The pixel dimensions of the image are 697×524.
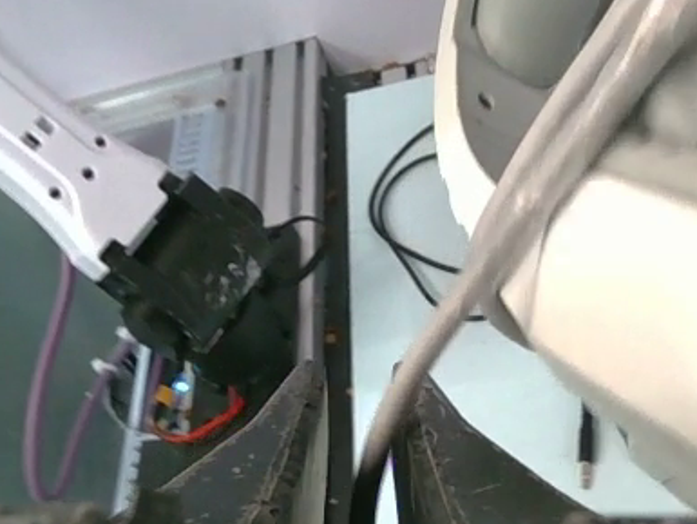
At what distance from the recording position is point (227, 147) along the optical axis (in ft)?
2.112

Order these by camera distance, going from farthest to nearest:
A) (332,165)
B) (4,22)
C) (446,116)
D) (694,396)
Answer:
1. (4,22)
2. (332,165)
3. (446,116)
4. (694,396)

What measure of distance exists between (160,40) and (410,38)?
22.2 centimetres

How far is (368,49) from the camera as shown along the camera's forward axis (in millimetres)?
706

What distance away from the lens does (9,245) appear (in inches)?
26.08

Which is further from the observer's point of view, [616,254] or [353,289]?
[353,289]

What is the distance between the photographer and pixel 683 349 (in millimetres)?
77

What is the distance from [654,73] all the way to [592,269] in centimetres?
2.3

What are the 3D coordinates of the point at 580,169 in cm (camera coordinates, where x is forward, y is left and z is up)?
(9.6, -2.9, 1.1)

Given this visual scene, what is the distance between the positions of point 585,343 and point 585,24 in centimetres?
11.1

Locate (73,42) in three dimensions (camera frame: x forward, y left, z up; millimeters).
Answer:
(703, 246, 195)

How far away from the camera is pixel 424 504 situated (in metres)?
0.081

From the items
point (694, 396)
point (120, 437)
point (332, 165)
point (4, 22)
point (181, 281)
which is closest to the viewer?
point (694, 396)

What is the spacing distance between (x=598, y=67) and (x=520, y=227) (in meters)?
0.025

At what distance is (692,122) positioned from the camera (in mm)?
78

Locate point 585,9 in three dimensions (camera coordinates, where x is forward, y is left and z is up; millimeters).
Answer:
(176, -54, 57)

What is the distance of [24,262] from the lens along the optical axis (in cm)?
64.5

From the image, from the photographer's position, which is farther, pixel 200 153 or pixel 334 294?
pixel 200 153

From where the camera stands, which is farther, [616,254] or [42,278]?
[42,278]

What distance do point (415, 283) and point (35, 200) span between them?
24.1 centimetres

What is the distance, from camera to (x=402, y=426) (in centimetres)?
10.8

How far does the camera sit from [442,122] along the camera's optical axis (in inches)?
6.33

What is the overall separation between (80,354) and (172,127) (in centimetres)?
22.1
